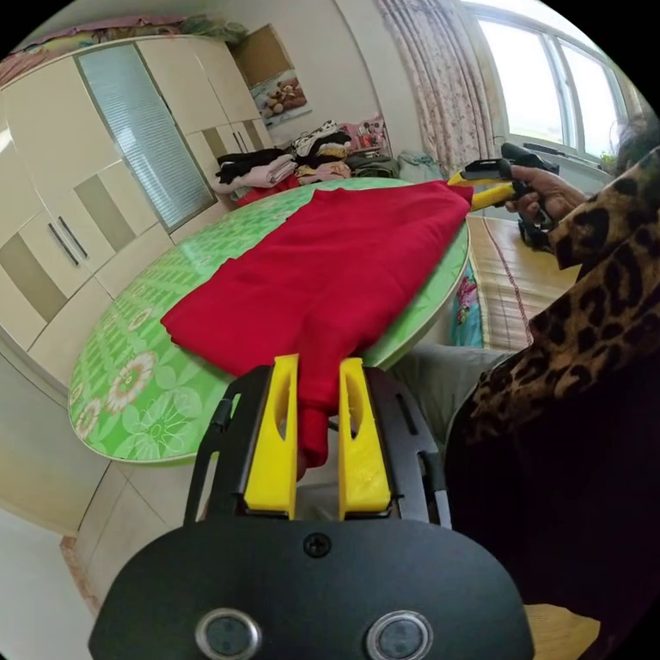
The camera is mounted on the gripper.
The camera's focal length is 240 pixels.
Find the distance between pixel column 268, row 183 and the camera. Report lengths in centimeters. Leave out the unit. 158.0
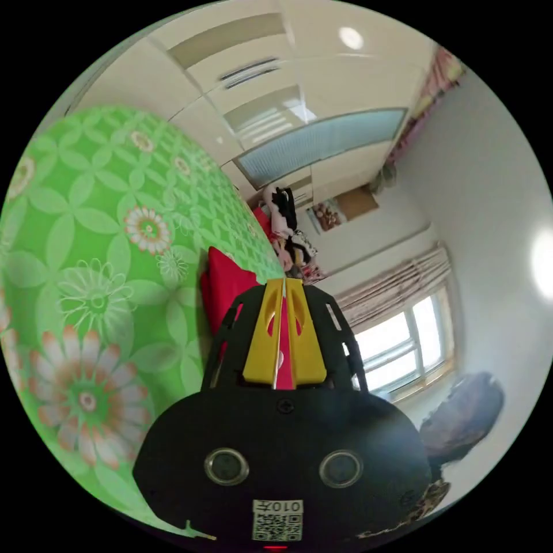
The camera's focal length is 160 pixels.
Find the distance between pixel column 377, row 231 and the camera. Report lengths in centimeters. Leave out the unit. 262.5
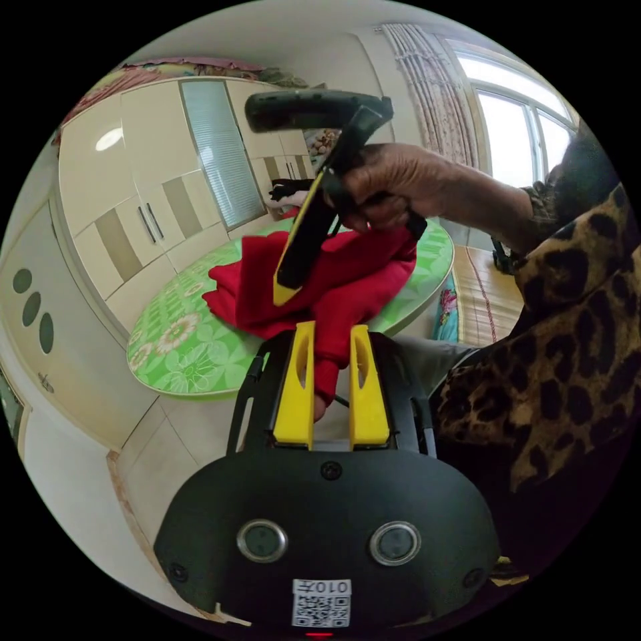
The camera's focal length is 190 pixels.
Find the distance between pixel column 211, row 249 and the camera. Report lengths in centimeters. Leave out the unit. 136.1
